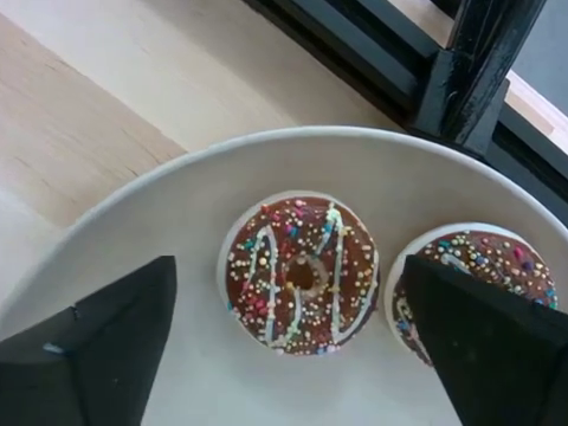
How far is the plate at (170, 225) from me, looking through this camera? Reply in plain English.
The plate at (170, 225) lies at roughly 11.1 cm from the camera.

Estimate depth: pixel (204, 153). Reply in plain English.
Seen from the camera, pixel (204, 153) lies at a depth of 9.6 cm.

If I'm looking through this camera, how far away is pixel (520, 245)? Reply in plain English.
From the lens, pixel (520, 245) is about 11.4 cm away.

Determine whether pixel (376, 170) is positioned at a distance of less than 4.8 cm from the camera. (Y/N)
N.

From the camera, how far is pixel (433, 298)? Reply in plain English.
Along the camera's viewing axis, pixel (433, 298) is 10.0 cm out.

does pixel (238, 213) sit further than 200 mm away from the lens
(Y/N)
N.

